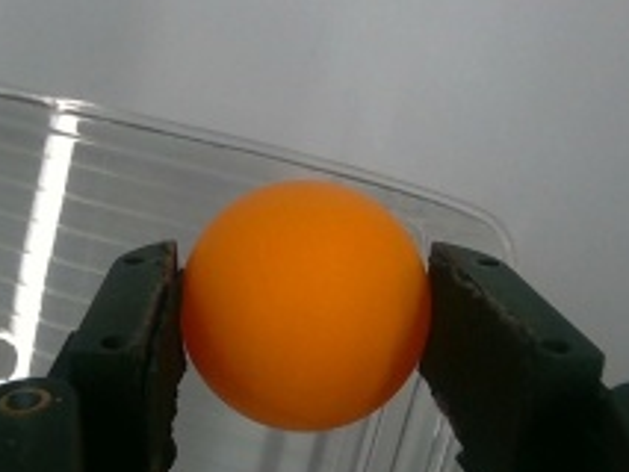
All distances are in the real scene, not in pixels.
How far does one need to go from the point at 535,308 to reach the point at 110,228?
0.156 metres

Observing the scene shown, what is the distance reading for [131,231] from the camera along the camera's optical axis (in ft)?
0.660

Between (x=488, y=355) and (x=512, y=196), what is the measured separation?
0.140 m

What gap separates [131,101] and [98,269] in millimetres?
55

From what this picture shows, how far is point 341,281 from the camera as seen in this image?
81 mm

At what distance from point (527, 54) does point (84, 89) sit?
13.7cm

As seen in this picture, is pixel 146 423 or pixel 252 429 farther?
pixel 252 429

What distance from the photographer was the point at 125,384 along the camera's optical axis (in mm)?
64

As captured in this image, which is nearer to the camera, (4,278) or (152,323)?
(152,323)

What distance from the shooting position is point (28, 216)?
0.200 meters

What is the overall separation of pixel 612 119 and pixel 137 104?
0.146 metres

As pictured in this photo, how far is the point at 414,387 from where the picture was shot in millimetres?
209

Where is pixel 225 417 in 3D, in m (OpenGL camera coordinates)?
(-0.029, -0.060, -0.207)

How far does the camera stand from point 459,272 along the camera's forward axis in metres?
0.085

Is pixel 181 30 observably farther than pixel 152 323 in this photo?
Yes

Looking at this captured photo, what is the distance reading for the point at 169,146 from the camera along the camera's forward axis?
20.1 centimetres

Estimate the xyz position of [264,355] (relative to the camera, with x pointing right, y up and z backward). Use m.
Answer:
(-0.006, -0.015, -0.079)

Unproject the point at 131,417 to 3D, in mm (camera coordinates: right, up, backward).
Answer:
(-19, -19, -64)

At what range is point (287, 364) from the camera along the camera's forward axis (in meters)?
0.079

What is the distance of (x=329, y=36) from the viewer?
20.0 centimetres
